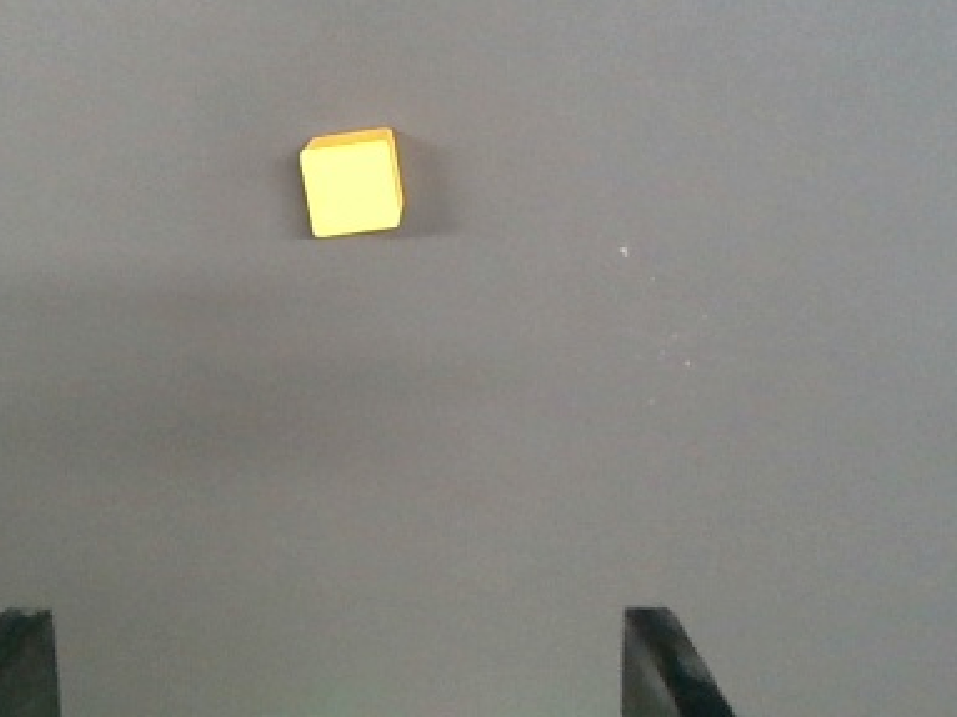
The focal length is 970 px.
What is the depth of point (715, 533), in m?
0.646
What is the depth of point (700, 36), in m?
0.554
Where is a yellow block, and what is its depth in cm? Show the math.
Location: (353, 171)
Edge pixels: (345, 133), (359, 231)
Size in pixels = √((359 − 345)² + (231 − 133)²) = 99 px
Actual size ≈ 5.7 cm
Distance from the camera = focal length × actual size / size in pixels = 970 × 5.7 / 99 = 55.8 cm
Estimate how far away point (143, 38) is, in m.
0.573
